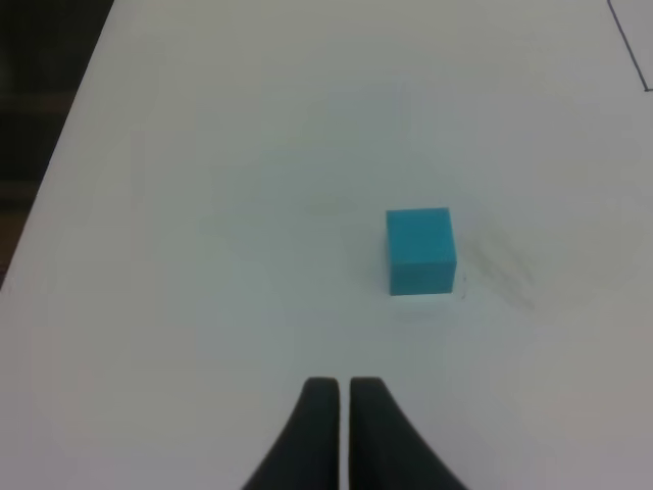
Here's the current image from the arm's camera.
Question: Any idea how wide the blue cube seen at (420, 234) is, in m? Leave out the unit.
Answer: 0.038

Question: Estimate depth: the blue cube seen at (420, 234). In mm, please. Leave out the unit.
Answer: 370

